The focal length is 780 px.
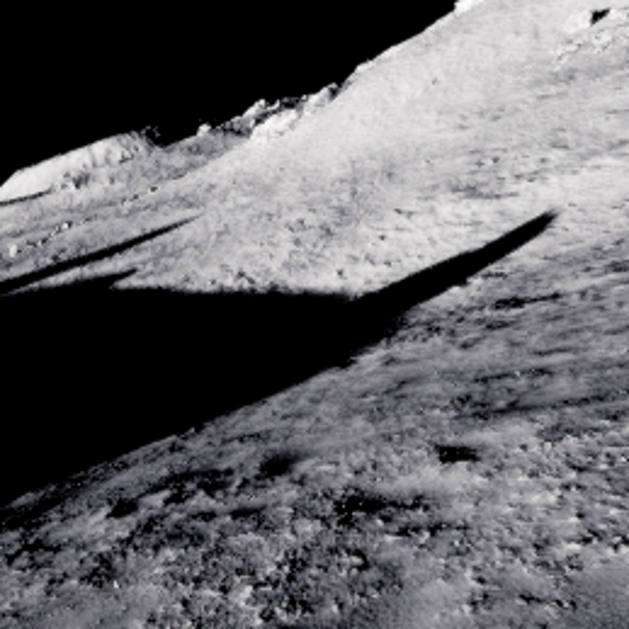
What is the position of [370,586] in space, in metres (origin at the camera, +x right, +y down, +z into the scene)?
(0.32, 1.66, 4.61)

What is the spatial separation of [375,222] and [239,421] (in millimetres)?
31671

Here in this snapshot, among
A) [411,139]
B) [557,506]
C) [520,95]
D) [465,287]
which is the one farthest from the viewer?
[411,139]

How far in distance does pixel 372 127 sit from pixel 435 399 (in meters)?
66.2

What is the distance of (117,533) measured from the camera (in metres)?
7.60

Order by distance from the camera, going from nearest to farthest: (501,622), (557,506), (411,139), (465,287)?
(501,622)
(557,506)
(465,287)
(411,139)

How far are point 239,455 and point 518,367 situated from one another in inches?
147

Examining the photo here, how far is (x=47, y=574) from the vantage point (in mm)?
6849

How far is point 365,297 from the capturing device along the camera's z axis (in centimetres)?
3267

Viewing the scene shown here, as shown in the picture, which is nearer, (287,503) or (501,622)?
(501,622)

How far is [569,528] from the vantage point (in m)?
4.60

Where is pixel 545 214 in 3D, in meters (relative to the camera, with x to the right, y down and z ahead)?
(9.26, -3.87, 33.40)

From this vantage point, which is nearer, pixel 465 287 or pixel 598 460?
pixel 598 460

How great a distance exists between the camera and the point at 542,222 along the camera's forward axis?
32598 millimetres

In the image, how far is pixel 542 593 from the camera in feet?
13.0

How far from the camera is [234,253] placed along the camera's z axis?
167 feet

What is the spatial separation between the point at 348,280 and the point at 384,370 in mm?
22418

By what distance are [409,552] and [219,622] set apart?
4.24ft

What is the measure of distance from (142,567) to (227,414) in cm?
1026

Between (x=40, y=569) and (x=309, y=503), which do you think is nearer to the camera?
(x=309, y=503)

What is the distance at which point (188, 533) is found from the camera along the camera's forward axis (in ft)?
22.5

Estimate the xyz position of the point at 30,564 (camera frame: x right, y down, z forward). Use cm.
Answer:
(-289, 255, 742)

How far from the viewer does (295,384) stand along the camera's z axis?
18.6m
